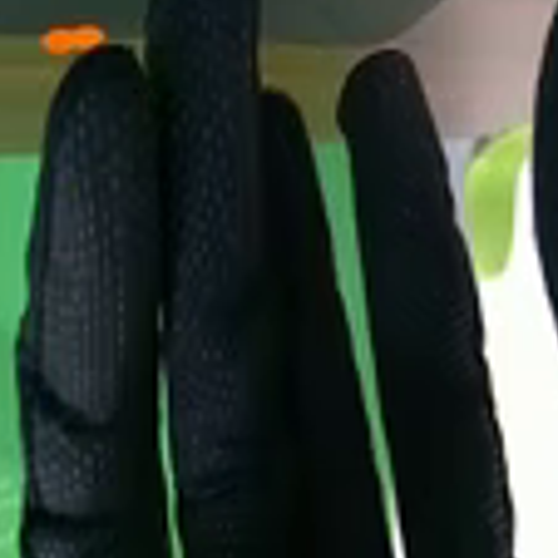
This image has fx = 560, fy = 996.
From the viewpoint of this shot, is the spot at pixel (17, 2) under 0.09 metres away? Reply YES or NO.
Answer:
NO
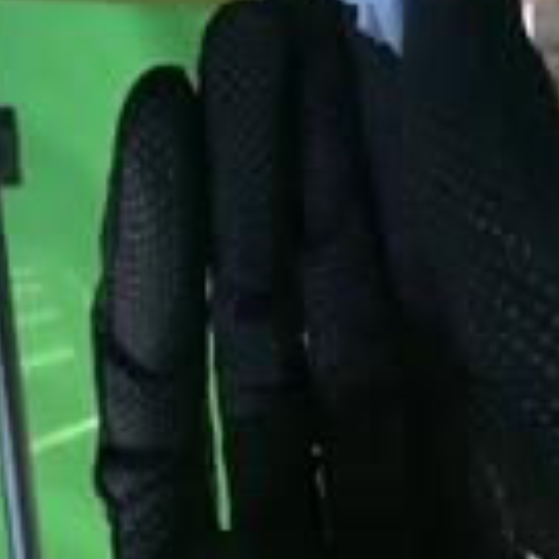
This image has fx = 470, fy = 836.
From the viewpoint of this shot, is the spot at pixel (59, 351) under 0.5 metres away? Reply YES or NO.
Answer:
NO
